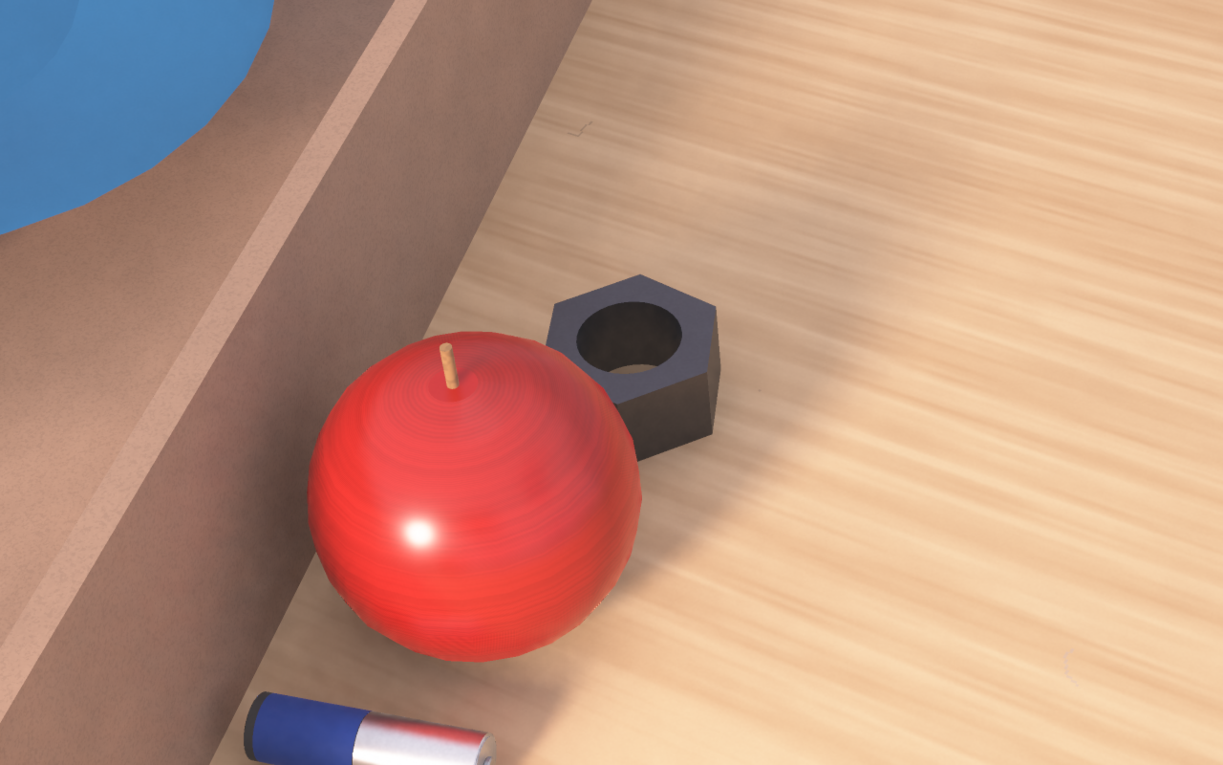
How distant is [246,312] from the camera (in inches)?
17.37

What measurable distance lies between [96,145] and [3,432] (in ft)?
0.244

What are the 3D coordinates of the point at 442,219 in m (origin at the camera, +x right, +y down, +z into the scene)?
(-0.042, -0.041, 0.545)

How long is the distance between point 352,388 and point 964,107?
0.715 feet

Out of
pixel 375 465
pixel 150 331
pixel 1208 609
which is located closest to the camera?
pixel 375 465

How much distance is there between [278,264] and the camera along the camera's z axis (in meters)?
0.453

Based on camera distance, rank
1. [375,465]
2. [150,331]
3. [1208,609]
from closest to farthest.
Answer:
[375,465], [1208,609], [150,331]

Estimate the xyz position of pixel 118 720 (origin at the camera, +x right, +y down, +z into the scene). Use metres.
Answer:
(-0.093, 0.064, 0.410)

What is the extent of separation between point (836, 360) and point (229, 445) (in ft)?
0.509

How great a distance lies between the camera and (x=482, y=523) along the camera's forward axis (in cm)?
42.2

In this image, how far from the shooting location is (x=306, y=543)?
487 mm

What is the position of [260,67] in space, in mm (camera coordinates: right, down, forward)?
(-101, -91, 629)

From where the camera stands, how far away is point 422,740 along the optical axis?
0.434 meters

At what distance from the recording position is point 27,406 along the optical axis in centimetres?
53.3

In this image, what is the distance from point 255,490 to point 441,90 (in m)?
0.125

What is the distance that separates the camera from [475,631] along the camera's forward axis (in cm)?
43.3

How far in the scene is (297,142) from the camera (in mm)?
601

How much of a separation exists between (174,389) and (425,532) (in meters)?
0.056

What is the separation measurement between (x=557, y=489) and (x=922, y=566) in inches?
3.65

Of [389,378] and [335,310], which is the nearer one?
[389,378]

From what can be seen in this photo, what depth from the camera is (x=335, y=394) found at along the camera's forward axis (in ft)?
1.615
